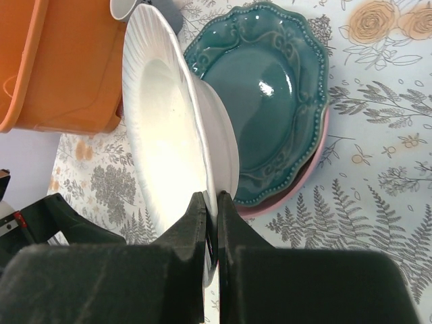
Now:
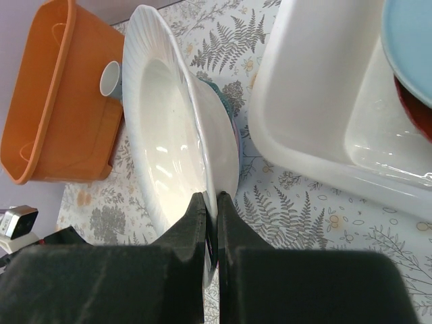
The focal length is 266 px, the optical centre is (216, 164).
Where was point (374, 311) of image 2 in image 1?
on the gripper
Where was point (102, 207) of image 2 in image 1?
[106, 166]
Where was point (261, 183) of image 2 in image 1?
[347, 177]
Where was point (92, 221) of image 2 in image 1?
[94, 180]
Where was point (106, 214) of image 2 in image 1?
[111, 176]
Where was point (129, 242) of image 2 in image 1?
[139, 216]
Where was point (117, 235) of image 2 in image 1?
[125, 205]
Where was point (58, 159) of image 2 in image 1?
[51, 104]
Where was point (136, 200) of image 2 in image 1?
hidden
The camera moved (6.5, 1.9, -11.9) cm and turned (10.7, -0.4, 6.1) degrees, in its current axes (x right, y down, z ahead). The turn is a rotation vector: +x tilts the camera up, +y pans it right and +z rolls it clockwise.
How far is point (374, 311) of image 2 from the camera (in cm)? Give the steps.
In image 1: it moves with the camera, so can't triangulate
Depth ~ 2.9 cm
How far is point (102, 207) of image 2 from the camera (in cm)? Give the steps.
In image 1: (106, 166)
Lens distortion: small
Without the rotation = (106, 166) rotated by (-10.7, 0.4, -6.1) degrees = (109, 228)
Parallax in y = 228 - 207 = 21 px
Pixels from centre = 228 - 164 = 64 px
Depth = (focal length * move down - pixels from centre * move ahead) / parallax = (266 * 1.9 - 64 * (-11.9)) / 21 = (505.4 - (-761.6)) / 21 = 1267 / 21 = 60.3 cm
